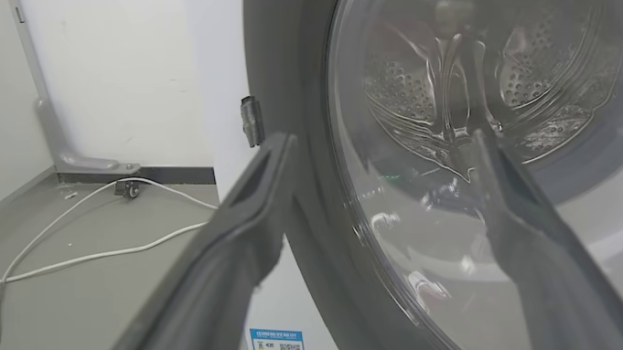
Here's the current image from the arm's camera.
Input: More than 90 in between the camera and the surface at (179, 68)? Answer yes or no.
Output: No.
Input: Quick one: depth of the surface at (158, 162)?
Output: 49.3 in.
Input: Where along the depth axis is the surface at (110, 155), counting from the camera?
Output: 50.0 in.
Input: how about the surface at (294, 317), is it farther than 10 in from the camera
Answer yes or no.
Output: Yes.
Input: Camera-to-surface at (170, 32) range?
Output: 41.6 in.
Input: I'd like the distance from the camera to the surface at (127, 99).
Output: 46.0 in.
